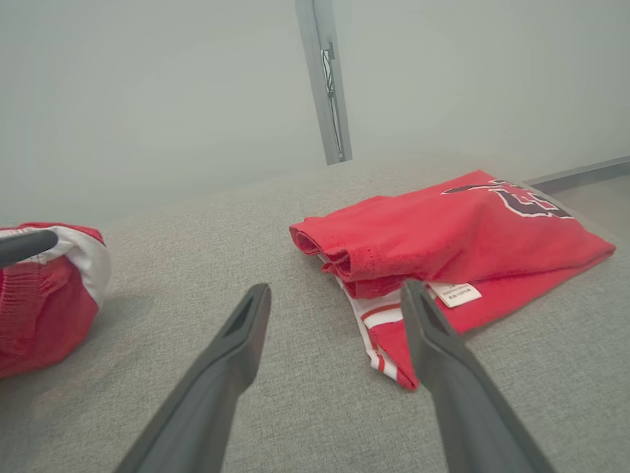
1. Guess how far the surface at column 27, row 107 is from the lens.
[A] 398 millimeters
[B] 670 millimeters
[B] 670 millimeters
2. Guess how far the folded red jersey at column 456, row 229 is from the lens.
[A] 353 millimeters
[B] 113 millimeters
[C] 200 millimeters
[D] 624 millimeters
[C] 200 millimeters
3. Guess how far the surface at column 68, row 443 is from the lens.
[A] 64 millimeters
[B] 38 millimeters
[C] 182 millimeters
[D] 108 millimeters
[C] 182 millimeters
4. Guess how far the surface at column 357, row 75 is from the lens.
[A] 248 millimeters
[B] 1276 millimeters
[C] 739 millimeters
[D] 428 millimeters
[C] 739 millimeters
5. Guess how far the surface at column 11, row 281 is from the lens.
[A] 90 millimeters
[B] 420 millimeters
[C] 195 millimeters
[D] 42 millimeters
[C] 195 millimeters
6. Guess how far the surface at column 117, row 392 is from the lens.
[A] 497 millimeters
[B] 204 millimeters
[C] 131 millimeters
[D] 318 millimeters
[B] 204 millimeters
